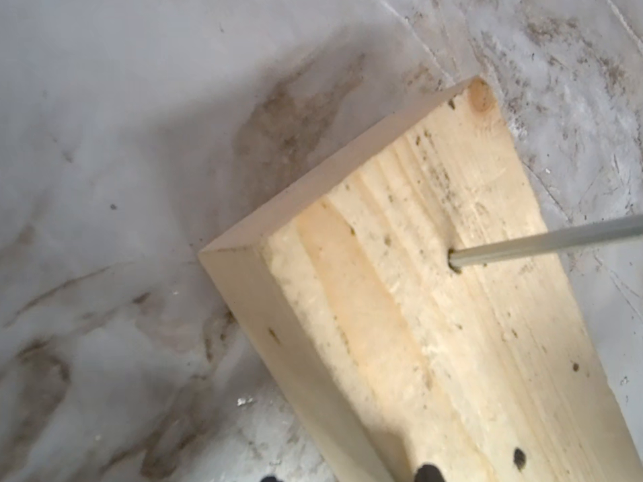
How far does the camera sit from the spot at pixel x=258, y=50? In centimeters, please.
12.5
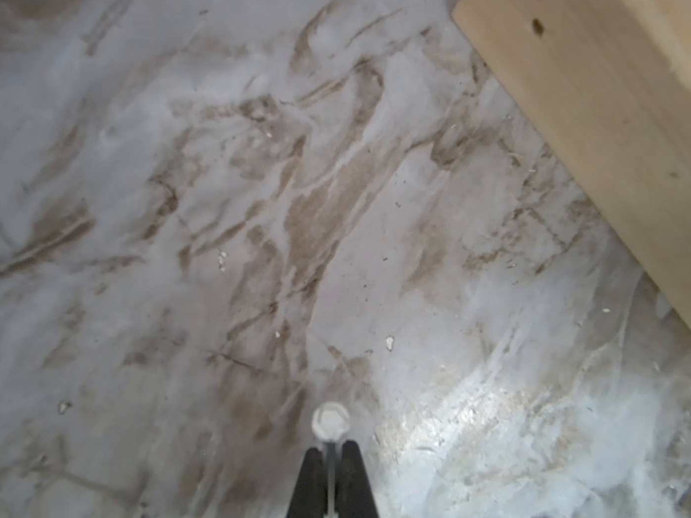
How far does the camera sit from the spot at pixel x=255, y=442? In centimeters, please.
10.3
